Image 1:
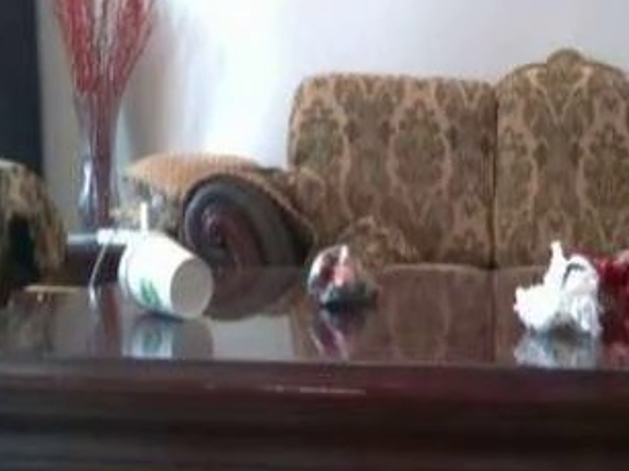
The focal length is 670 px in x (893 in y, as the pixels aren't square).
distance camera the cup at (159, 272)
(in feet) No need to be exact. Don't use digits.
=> three feet
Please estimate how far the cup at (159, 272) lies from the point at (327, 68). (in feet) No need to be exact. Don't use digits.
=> seven feet
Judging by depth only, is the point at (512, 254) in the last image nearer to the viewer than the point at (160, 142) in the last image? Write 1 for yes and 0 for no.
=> 1
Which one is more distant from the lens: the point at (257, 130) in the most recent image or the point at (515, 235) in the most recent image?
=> the point at (257, 130) in the most recent image
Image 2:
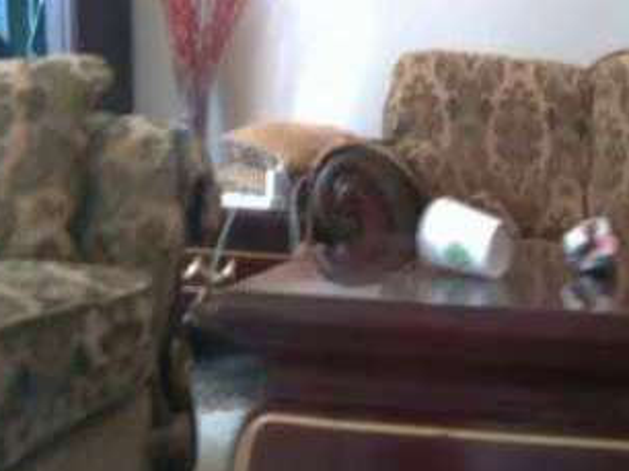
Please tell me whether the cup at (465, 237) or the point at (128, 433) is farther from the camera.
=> the point at (128, 433)
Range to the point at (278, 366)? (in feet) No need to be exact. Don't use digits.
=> two feet
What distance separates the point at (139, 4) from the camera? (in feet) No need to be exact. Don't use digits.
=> ten feet
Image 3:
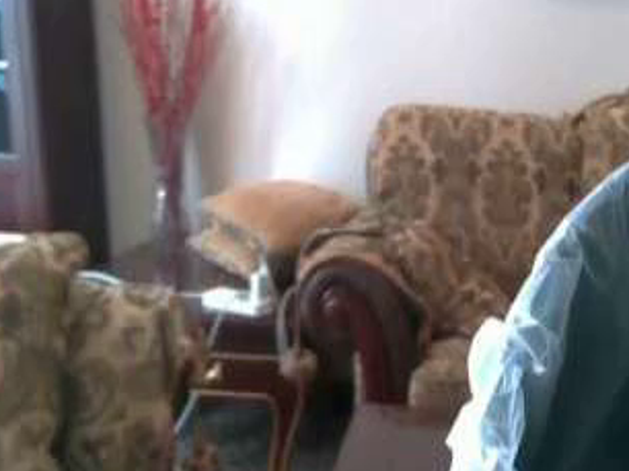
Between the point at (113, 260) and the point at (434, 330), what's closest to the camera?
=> the point at (434, 330)
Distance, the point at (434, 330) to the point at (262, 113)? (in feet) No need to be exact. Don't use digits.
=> four feet
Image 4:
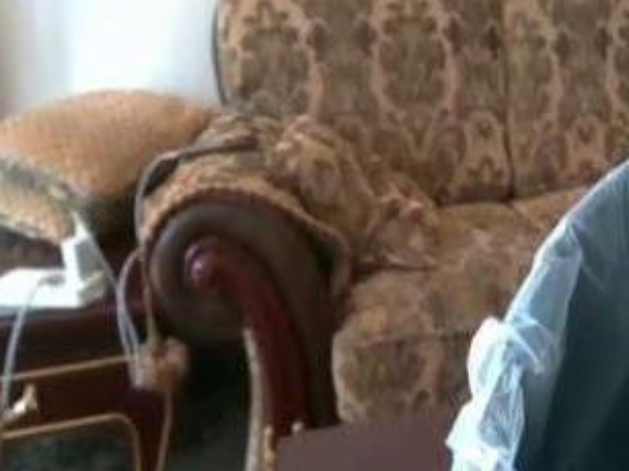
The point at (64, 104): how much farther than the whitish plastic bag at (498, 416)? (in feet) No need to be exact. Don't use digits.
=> five feet
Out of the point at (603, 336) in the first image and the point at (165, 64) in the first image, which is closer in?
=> the point at (603, 336) in the first image
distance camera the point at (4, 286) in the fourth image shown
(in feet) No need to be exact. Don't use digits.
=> five feet
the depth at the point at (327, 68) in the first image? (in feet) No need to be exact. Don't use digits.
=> nine feet
